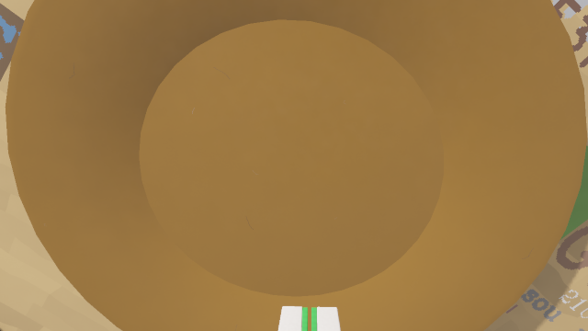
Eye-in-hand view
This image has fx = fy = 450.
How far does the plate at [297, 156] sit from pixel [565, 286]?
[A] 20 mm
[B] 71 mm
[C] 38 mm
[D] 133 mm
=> D
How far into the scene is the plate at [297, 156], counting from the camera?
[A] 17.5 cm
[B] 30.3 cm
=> A
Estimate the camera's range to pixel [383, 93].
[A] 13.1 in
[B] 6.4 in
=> B
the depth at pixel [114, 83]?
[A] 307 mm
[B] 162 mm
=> B
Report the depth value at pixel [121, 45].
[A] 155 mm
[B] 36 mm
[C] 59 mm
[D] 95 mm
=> A
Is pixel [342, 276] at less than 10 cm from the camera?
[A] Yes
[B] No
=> B
